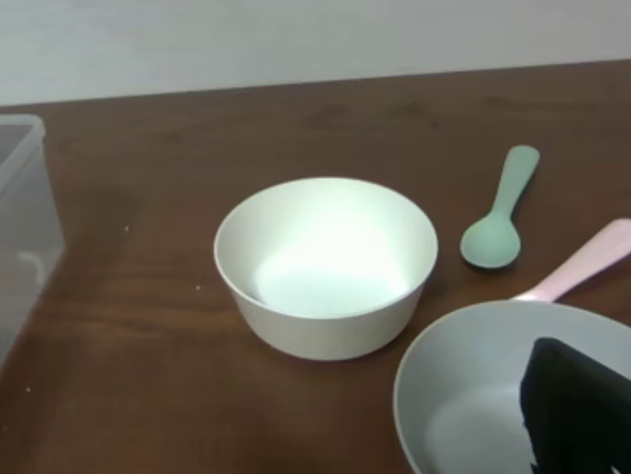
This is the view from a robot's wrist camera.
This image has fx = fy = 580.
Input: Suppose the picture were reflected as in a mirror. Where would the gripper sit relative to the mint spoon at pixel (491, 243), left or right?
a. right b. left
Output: a
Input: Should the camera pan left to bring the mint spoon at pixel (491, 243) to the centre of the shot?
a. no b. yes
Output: a
